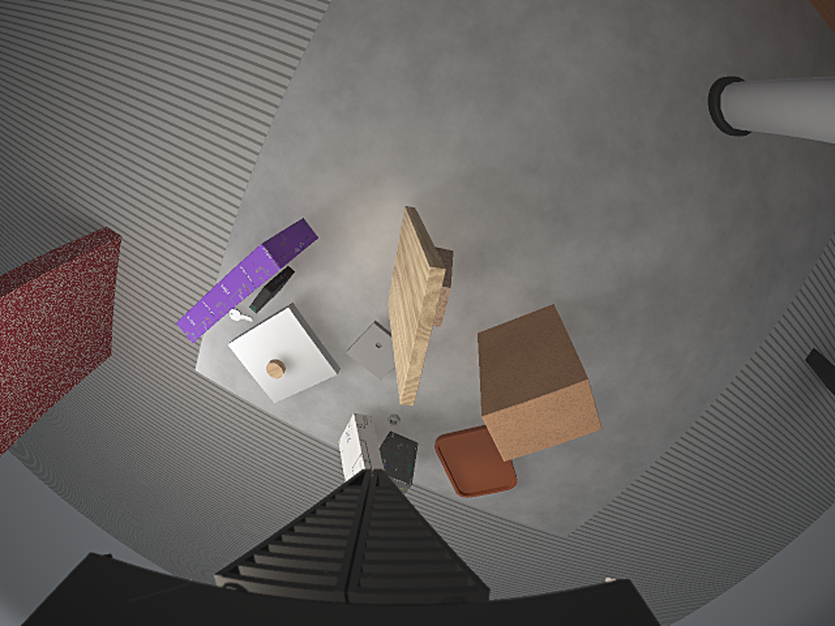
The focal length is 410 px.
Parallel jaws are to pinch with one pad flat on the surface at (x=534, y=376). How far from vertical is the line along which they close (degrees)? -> 90
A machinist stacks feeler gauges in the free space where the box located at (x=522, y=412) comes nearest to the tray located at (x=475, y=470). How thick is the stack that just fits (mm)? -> 109
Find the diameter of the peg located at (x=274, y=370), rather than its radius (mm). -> 31
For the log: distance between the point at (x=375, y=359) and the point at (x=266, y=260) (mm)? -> 259
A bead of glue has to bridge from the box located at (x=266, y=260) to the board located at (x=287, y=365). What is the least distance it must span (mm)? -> 48
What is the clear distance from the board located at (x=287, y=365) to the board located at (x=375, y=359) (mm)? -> 31
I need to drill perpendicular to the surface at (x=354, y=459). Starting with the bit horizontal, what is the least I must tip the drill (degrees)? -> 22
